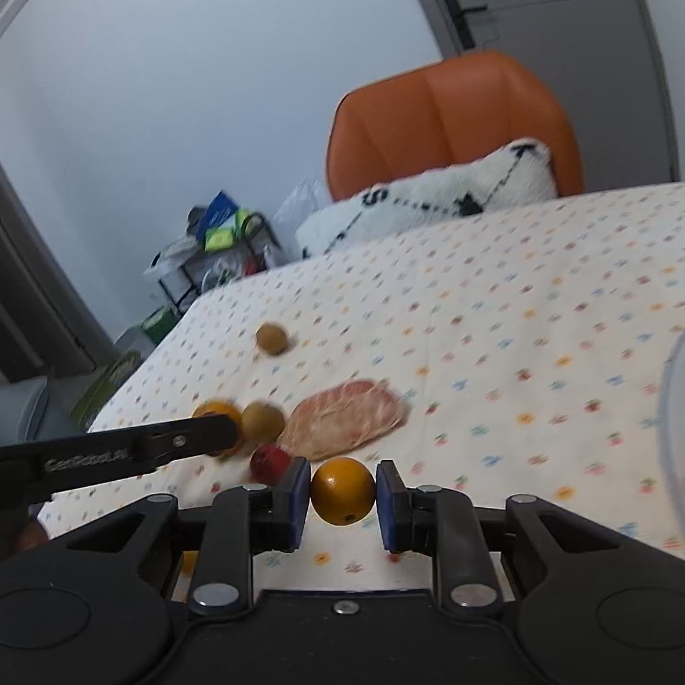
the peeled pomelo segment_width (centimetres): 3.9
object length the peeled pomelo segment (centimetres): 7.3
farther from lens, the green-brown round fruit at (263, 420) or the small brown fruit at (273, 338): small brown fruit
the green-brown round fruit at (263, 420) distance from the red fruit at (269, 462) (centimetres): 3.7
